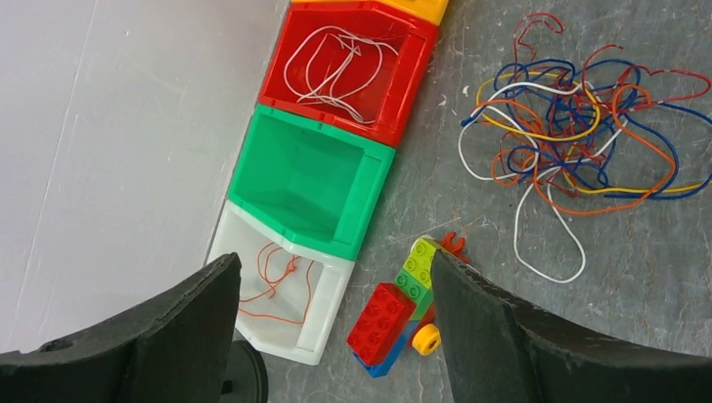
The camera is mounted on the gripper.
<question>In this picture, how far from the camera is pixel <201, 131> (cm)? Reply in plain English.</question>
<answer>That's 61.5 centimeters.</answer>
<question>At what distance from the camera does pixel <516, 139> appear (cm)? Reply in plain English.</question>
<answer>Maybe 34.9 centimeters.</answer>
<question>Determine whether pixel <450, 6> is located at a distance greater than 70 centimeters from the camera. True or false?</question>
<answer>false</answer>
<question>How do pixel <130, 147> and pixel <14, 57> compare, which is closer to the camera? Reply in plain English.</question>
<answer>pixel <14, 57></answer>
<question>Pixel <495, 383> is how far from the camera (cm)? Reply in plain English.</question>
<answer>9.1 centimeters or so.</answer>
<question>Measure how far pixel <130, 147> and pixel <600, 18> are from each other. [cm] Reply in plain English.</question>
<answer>Estimated: 54.6 centimeters.</answer>
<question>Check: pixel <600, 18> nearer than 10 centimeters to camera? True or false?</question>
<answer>false</answer>
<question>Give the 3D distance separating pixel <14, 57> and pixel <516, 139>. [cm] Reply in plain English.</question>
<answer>About 52.7 centimeters.</answer>
